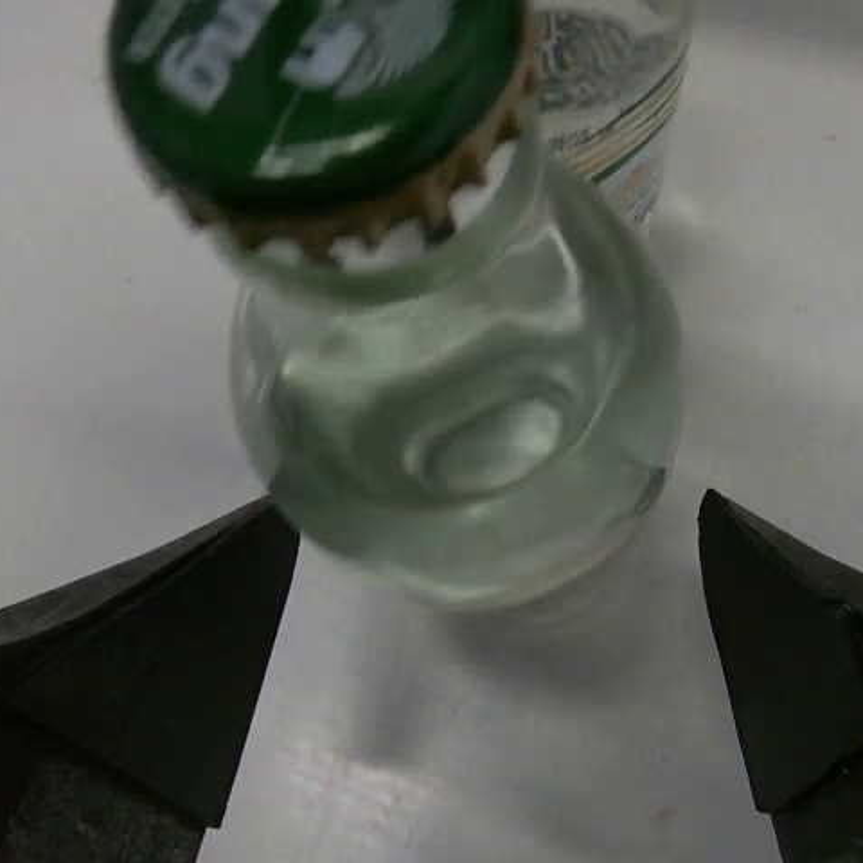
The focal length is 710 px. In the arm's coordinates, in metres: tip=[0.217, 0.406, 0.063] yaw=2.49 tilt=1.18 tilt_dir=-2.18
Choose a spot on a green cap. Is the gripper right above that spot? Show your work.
Green cap: at (272, 106)
Where the gripper would land: (521, 548)
Offset right in the picture ≈ -0.002 m
Offset up in the picture ≈ 0.012 m
Picture right, in the arm's axes = (cos(yaw), sin(yaw)) = (cos(2.49), sin(2.49)) = (-0.795, 0.606)
Picture up, in the arm's axes = (-sin(yaw), cos(yaw)) = (-0.606, -0.795)
Move = offset right × picture right + offset up × picture up = -0.002 × (-0.795, 0.606) + 0.012 × (-0.606, -0.795) = (-0.006, -0.011) m
Goal = tip + move = (0.217, 0.406) + (-0.006, -0.011) = (0.211, 0.395) m
Length of the move = √((-0.006)² + (-0.011)²) = 0.013 m
Lined up (within 0.02 m)? 0.013 < 0.02, so yes
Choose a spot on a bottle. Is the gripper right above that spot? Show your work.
Bottle: at (615, 54)
Where the gripper would land: (521, 548)
Offset right in the picture ≈ 0.027 m
Offset up in the picture ≈ 0.066 m
Picture right, in the arm's axes = (cos(yaw), sin(yaw)) = (cos(2.49), sin(2.49)) = (-0.795, 0.606)
Picture up, in the arm's axes = (-sin(yaw), cos(yaw)) = (-0.606, -0.795)
Move = offset right × picture right + offset up × picture up = 0.027 × (-0.795, 0.606) + 0.066 × (-0.606, -0.795) = (-0.061, -0.036) m
Goal = tip + move = (0.217, 0.406) + (-0.061, -0.036) = (0.156, 0.370) m
Length of the move = √((-0.061)² + (-0.036)²) = 0.071 m
Lined up (within 0.02 m)? 0.071 ≥ 0.02, so no
